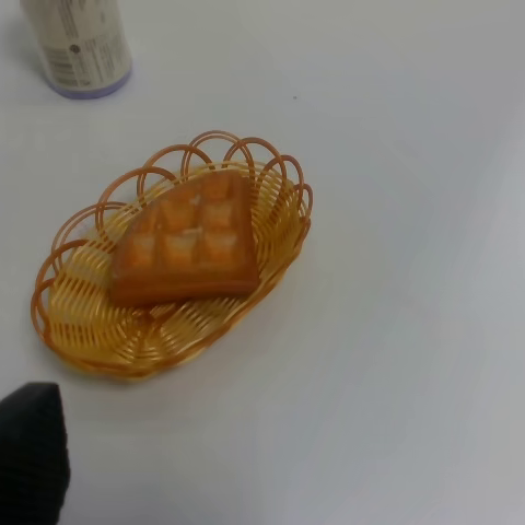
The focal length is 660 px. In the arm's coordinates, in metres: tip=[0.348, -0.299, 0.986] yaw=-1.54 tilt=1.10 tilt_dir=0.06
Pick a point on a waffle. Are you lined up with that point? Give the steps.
Waffle: pixel (185, 240)
Going straight down, the gripper lands: below the image
Error right in the image ≈ -0.067 m
Error up in the image ≈ 0.196 m
Image right, in the arm's axes = (cos(yaw), sin(yaw)) = (cos(-1.54), sin(-1.54)) = (0.031, -1.000)
Image up, in the arm's axes = (-sin(yaw), cos(yaw)) = (1.000, 0.031)
Move = error right × image right + error up × image up = -0.067 × (0.031, -1.000) + 0.196 × (1.000, 0.031) = (0.194, 0.073) m
Target = tip + move = (0.348, -0.299) + (0.194, 0.073) = (0.542, -0.226) m
Distance to move = √(0.194² + 0.073²) = 0.207 m
Lined up (within 0.02 m)? 0.207 ≥ 0.02, so no
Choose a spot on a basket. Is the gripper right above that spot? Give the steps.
Basket: pixel (92, 328)
Going straight down, the gripper lands: below the image
Error right in the image ≈ -0.121 m
Error up in the image ≈ 0.163 m
Image right, in the arm's axes = (cos(yaw), sin(yaw)) = (cos(-1.54), sin(-1.54)) = (0.031, -1.000)
Image up, in the arm's axes = (-sin(yaw), cos(yaw)) = (1.000, 0.031)
Move = error right × image right + error up × image up = -0.121 × (0.031, -1.000) + 0.163 × (1.000, 0.031) = (0.159, 0.126) m
Target = tip + move = (0.348, -0.299) + (0.159, 0.126) = (0.507, -0.173) m
Distance to move = √(0.159² + 0.126²) = 0.203 m
Lined up (within 0.02 m)? 0.203 ≥ 0.02, so no
